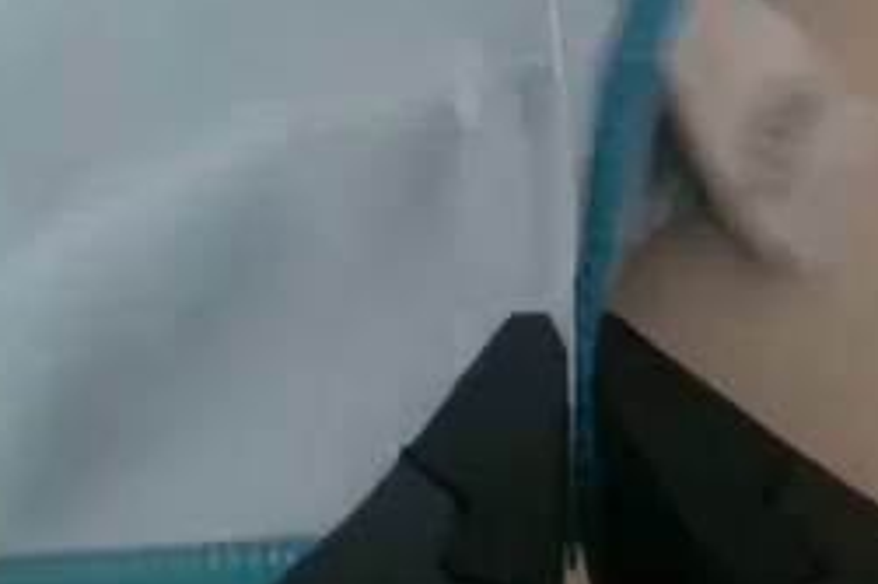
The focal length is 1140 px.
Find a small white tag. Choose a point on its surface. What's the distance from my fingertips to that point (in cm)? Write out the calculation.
Where the fingertips would meet: at (568, 372), depth: about 11.0 cm
Small white tag: at (757, 134), depth: about 14.5 cm
Forward = object depth - fingertip depth = 14.5 - 11.0 = 3.5 cm
Right of the fingertips: about 2.8 cm
Down from the fingertips: about -2.4 cm
Distance = sqrt(forward^2 + right^2 + down^2) = sqrt(3.5^2 + 2.8^2 + (-2.4)^2) = 5.1 cm
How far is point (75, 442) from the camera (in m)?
0.153
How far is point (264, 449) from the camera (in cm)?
15.0
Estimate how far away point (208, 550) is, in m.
0.147
